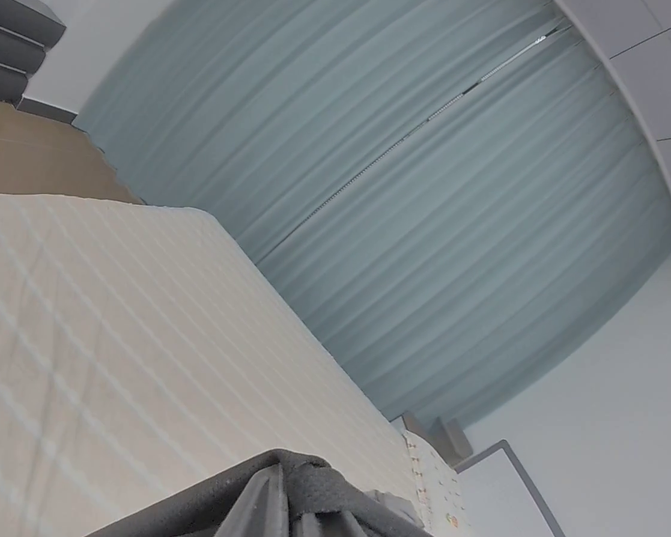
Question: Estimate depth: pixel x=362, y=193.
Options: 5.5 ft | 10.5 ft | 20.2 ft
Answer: 5.5 ft

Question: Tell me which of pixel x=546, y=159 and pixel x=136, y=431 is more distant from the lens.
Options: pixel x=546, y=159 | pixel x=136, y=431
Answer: pixel x=546, y=159

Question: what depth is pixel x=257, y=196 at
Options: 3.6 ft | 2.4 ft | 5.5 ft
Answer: 5.5 ft

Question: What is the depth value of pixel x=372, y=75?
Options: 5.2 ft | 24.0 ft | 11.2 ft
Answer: 5.2 ft

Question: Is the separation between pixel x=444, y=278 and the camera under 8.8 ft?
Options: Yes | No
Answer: Yes

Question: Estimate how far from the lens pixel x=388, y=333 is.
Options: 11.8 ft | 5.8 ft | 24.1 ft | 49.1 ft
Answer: 5.8 ft

